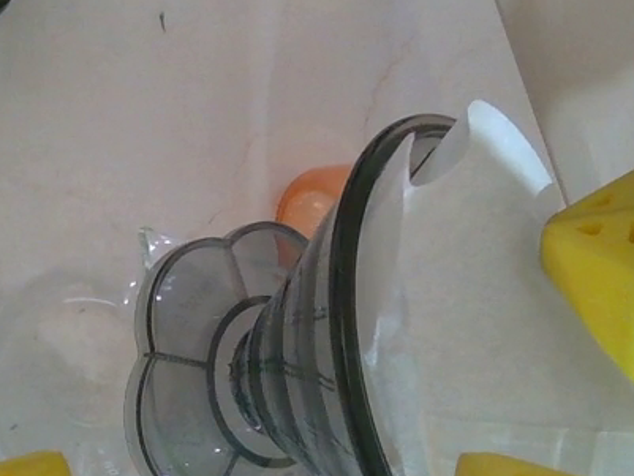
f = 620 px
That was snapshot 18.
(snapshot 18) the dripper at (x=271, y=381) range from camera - 14 cm.
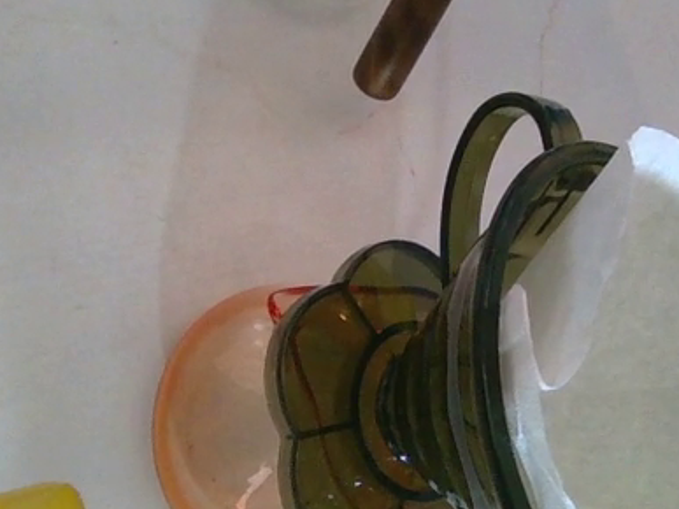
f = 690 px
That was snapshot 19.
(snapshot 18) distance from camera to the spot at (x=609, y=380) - 16 cm.
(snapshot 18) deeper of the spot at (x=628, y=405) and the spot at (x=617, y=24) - The spot at (x=617, y=24).
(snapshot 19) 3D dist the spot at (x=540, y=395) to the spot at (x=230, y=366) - 17 cm.
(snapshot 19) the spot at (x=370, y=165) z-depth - 33 cm.
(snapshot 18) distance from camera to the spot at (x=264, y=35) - 40 cm.
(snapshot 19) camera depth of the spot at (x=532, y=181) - 13 cm.
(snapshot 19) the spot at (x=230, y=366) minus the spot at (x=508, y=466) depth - 15 cm.
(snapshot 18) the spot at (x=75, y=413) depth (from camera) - 25 cm.
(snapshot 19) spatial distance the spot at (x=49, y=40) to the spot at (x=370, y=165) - 14 cm.
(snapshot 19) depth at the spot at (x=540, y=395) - 11 cm.
